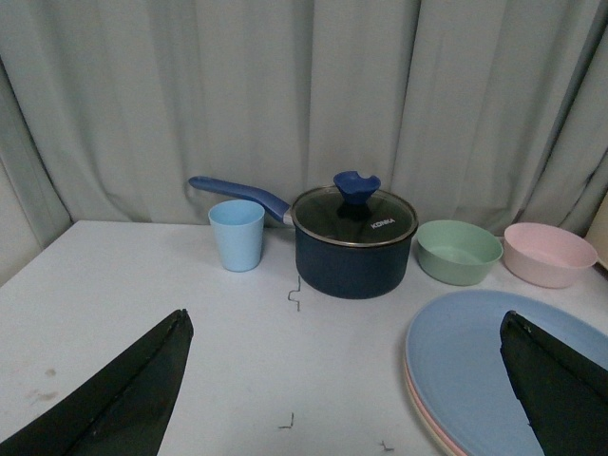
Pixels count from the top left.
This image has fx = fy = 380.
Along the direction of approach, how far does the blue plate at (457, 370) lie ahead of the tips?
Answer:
19.0 cm
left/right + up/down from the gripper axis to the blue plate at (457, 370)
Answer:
right: 15.1 cm, down: 24.8 cm
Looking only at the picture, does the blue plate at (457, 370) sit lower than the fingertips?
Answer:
yes
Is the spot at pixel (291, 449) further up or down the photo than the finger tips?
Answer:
down
